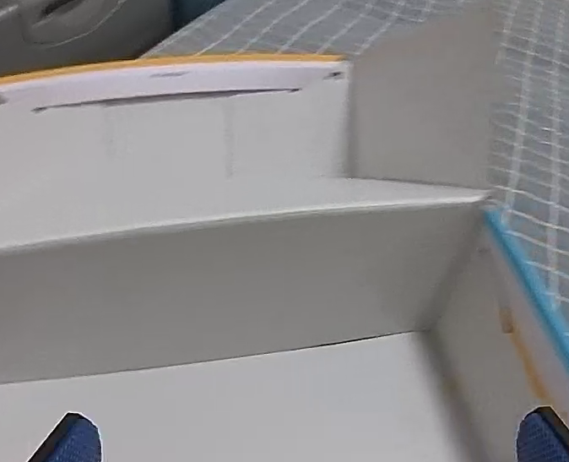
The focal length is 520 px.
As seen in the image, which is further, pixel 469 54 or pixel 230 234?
pixel 469 54

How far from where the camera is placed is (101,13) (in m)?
0.66

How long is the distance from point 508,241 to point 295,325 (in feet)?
0.44

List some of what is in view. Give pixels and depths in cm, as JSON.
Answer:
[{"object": "open white cardboard box", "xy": [176, 298], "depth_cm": 27.1}]

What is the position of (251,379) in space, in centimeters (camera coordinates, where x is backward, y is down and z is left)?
(-31.4, 9.2, 2.1)

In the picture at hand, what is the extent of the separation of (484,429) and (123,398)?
22.1cm

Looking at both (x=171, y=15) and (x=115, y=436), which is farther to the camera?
(x=171, y=15)

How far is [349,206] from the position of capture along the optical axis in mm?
254

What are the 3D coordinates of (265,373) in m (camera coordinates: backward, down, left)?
(-0.318, 0.089, 0.012)

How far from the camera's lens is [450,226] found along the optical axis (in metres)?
0.28

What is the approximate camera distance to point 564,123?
2.109ft

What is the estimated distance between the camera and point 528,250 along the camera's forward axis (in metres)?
0.43

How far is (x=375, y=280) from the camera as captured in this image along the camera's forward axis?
0.30 meters

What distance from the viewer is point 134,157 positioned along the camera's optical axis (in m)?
0.44

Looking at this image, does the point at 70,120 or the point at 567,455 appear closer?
the point at 567,455

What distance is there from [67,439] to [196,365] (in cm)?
22.8

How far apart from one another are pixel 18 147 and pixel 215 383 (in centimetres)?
27.8

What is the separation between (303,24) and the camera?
31.19 inches
